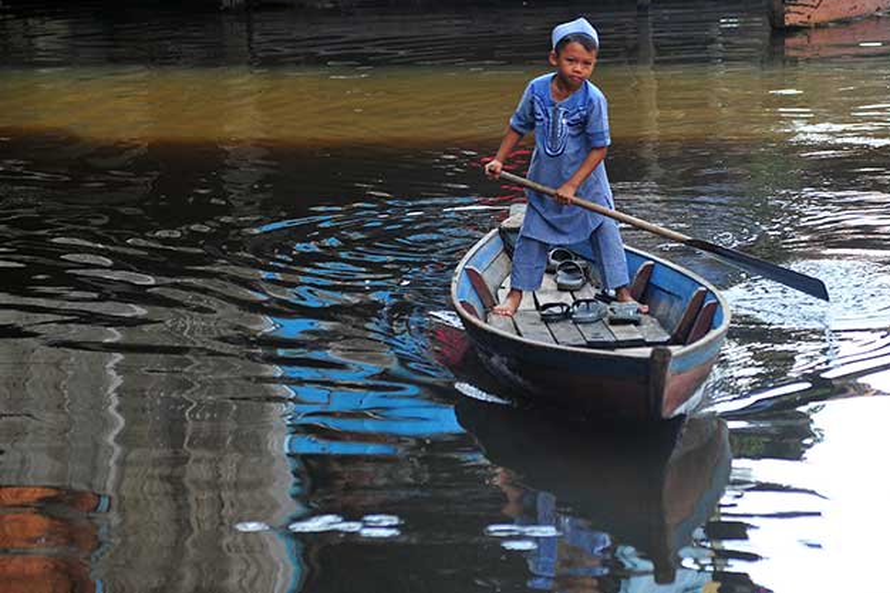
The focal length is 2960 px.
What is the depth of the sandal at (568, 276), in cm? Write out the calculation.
Endpoints: (554, 279), (586, 279)
True size ≈ 14.5 cm
Size in pixels = 586 - 554 = 32 px
Distance from the camera = focal length · true size / size in pixels = 2960 · 14.5 / 32 = 1341.2 cm
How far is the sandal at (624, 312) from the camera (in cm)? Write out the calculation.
Endpoints: (607, 312), (642, 312)
True size ≈ 13.8 cm
Size in pixels = 642 - 607 = 35 px
Distance from the camera = focal length · true size / size in pixels = 2960 · 13.8 / 35 = 1167.1 cm
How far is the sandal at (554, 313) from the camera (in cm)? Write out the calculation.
Endpoints: (538, 314), (571, 311)
True size ≈ 13.4 cm
Size in pixels = √((571 - 538)² + (314 - 311)²) = 33 px
Distance from the camera = focal length · true size / size in pixels = 2960 · 13.4 / 33 = 1201.9 cm
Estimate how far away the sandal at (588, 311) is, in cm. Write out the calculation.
Endpoints: (570, 311), (607, 311)
True size ≈ 14.9 cm
Size in pixels = 607 - 570 = 37 px
Distance from the camera = focal length · true size / size in pixels = 2960 · 14.9 / 37 = 1192.0 cm
